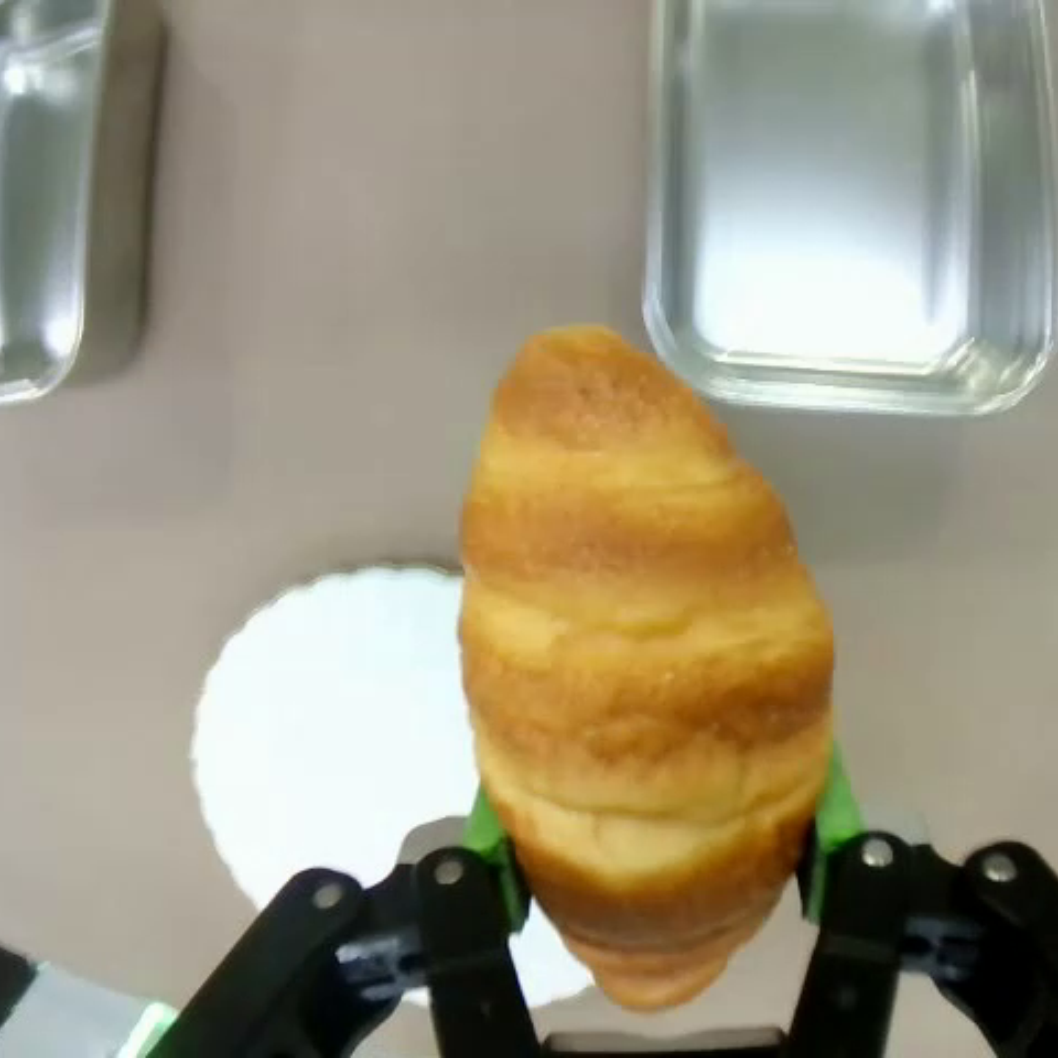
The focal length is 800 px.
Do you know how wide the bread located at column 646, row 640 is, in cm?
5.1cm, roughly.

